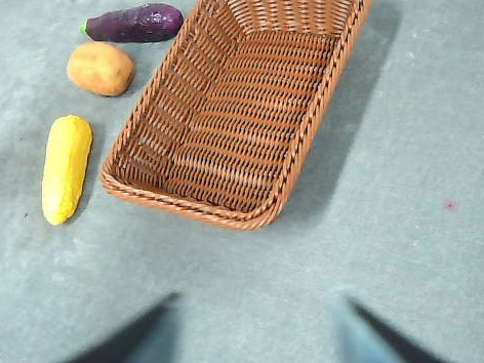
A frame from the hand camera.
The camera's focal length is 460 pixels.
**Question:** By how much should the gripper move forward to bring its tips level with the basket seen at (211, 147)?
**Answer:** Close to 14.1 in.

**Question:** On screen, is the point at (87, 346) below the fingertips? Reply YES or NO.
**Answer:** YES.

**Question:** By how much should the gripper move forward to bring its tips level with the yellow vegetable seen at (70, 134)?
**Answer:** Close to 15.4 in.

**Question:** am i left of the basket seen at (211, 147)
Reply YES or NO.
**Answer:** NO

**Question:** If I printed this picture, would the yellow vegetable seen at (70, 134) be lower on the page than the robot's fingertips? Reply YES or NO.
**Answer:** NO.

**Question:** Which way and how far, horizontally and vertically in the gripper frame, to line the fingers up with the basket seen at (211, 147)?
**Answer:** Go 2.2 in left and 1.5 in down.

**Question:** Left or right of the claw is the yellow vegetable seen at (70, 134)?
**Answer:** Hmm, left.

